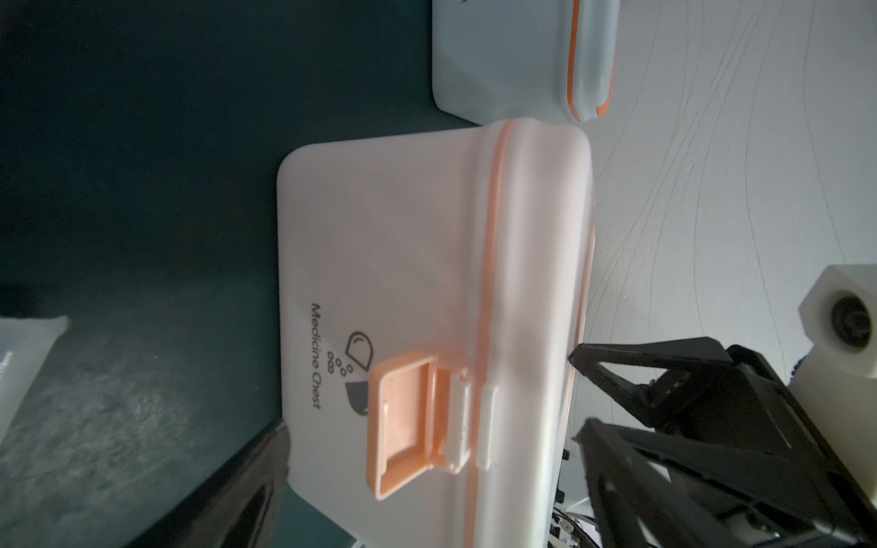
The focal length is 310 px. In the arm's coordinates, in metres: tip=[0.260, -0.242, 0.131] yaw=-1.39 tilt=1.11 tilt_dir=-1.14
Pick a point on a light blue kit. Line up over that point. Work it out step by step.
Light blue kit: pixel (512, 62)
Where the gripper would land: (396, 424)
Offset right in the picture ≈ 0.207 m
Offset up in the picture ≈ 0.161 m
Picture right, in the arm's axes = (cos(yaw), sin(yaw)) = (cos(-1.39), sin(-1.39)) = (0.180, -0.984)
Picture up, in the arm's axes = (-sin(yaw), cos(yaw)) = (0.984, 0.180)
Move = offset right × picture right + offset up × picture up = 0.207 × (0.180, -0.984) + 0.161 × (0.984, 0.180) = (0.196, -0.175) m
New position = tip + move = (0.260, -0.242) + (0.196, -0.175) = (0.456, -0.417) m
Distance to move = √(0.196² + (-0.175)²) = 0.263 m
Lined up to begin with (within 0.02 m)? 0.263 ≥ 0.02, so no
